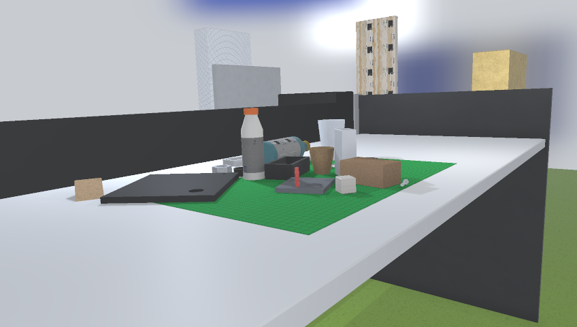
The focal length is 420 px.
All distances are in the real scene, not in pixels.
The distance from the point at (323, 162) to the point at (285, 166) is 9.1cm.
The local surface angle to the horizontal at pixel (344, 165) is 90°.
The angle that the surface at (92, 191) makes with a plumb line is 66°.
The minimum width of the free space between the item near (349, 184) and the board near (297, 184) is 1.6cm.
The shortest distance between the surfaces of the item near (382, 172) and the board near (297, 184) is 1.1cm.
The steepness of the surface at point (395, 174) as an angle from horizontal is 90°.
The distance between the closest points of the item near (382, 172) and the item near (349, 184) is 4.3cm.
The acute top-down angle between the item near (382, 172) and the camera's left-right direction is 48°.
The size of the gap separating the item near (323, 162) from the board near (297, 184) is 7.3cm.
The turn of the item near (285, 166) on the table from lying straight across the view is 70°.
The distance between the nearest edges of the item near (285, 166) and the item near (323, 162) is 1.3cm.
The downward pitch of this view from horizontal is 9°.
